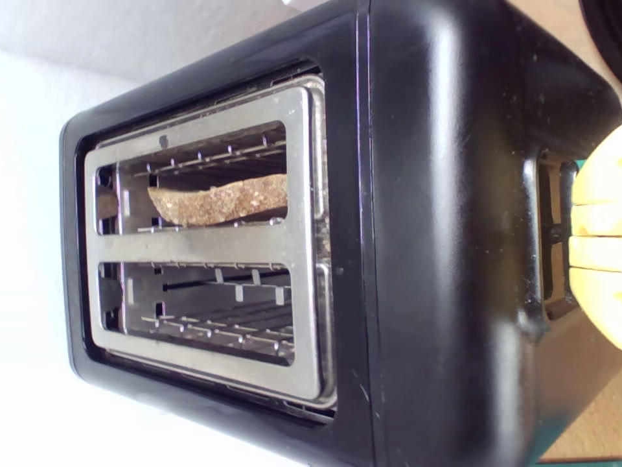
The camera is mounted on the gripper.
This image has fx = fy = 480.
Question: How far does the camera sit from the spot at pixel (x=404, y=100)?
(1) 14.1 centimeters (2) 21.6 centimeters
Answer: (2) 21.6 centimeters

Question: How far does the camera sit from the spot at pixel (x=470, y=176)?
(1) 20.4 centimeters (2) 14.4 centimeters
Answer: (1) 20.4 centimeters

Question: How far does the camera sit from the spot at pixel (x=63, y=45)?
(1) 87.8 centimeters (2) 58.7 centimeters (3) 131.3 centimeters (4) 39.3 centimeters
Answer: (2) 58.7 centimeters

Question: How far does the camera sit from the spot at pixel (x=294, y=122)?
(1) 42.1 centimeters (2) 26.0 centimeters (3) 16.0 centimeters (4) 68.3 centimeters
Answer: (2) 26.0 centimeters

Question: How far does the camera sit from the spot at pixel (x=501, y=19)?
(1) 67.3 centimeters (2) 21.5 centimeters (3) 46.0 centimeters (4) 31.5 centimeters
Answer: (2) 21.5 centimeters

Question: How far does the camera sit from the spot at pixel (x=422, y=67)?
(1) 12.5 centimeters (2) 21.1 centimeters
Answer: (2) 21.1 centimeters

